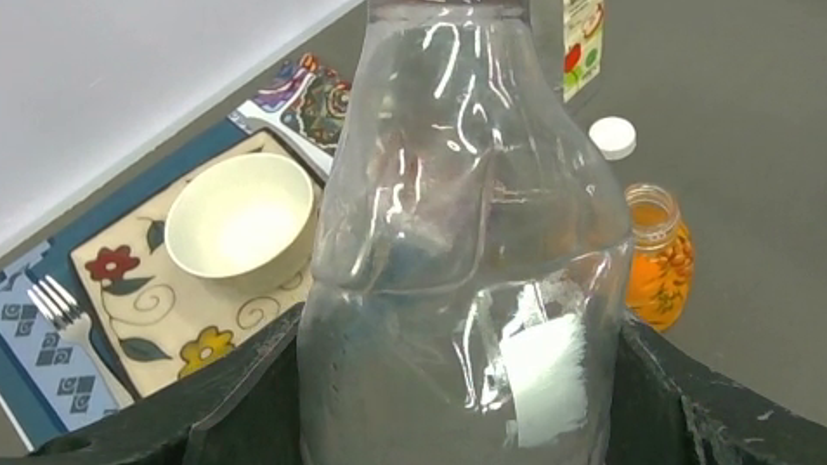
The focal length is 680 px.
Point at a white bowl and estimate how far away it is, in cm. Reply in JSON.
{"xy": [240, 221], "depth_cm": 55.0}
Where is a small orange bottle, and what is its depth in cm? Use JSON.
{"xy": [663, 264], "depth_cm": 41.7}
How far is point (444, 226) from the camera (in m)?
0.10
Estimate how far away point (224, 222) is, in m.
0.55
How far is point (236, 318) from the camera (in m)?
0.53
